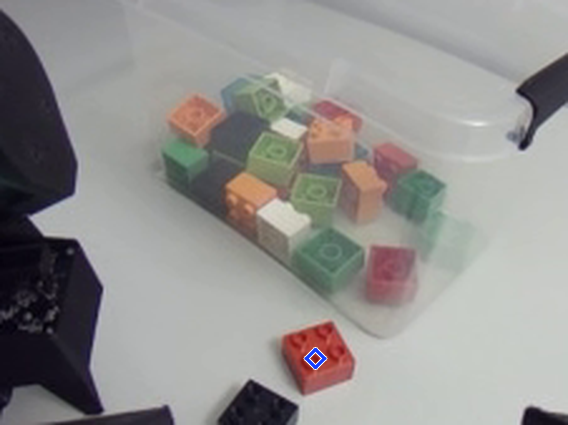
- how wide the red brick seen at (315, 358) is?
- approx. 3.7 centimetres
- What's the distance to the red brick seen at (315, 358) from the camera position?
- approx. 31.5 centimetres
